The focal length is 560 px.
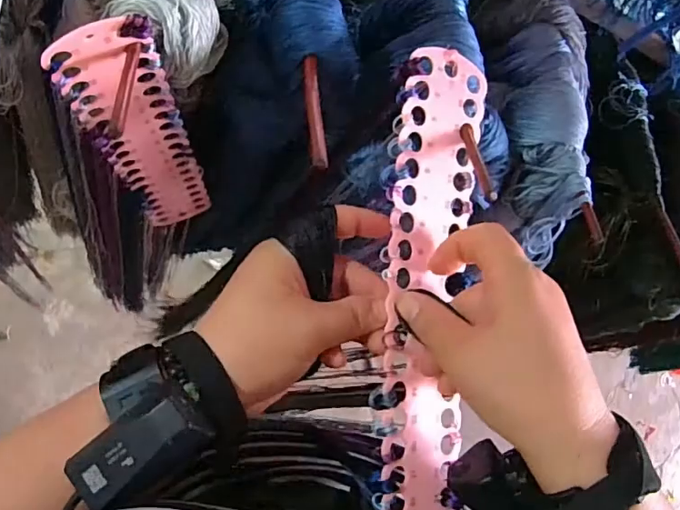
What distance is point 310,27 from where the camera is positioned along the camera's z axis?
1.017 feet

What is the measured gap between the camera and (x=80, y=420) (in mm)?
253

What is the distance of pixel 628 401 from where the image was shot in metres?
1.919

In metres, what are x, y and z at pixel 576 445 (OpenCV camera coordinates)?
(0.113, 0.085, 0.235)

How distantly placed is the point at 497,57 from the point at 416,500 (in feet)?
1.083

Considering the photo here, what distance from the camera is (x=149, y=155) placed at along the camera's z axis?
0.388 metres

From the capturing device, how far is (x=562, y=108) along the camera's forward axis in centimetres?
38.4

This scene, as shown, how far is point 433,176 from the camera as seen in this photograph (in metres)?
0.326

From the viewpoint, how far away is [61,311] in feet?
3.962

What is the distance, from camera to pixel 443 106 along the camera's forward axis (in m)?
0.324

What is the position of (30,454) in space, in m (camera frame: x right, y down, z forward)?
(-0.158, 0.098, 0.241)

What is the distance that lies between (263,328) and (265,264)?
0.123 feet

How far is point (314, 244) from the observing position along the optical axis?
30.6 centimetres

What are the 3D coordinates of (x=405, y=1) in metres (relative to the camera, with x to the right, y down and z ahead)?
(0.052, -0.191, 0.388)
